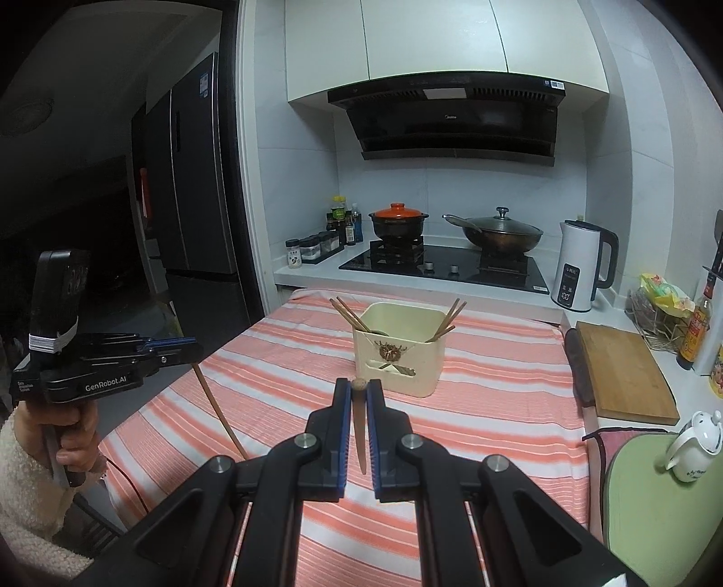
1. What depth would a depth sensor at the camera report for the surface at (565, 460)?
29.6 centimeters from the camera.
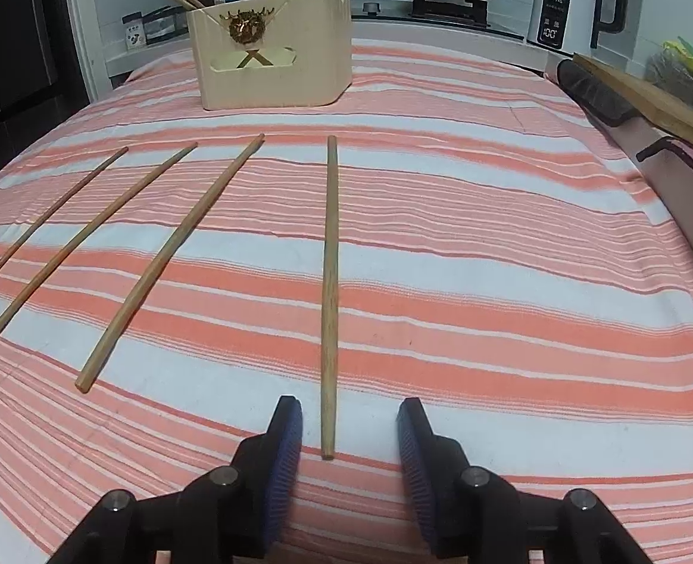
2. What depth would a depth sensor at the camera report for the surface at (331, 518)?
9.7 centimeters from the camera.
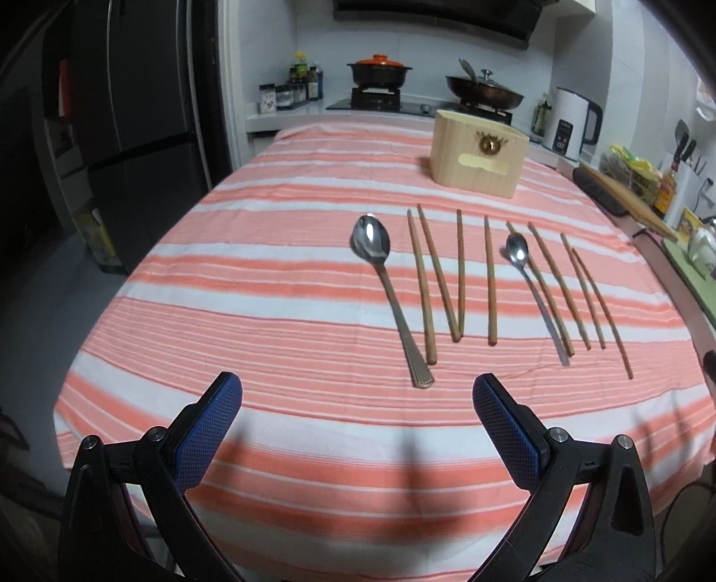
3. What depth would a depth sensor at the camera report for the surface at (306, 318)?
22.9 centimeters from the camera.
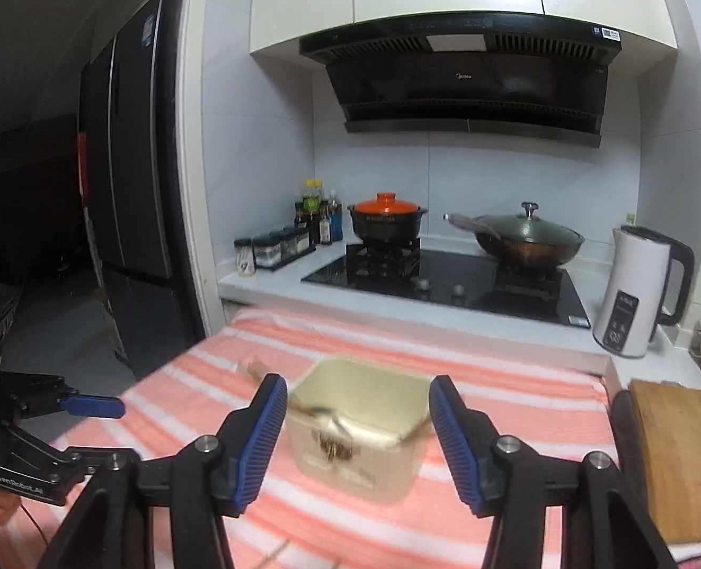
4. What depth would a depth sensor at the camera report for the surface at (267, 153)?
102.6 centimeters from the camera.
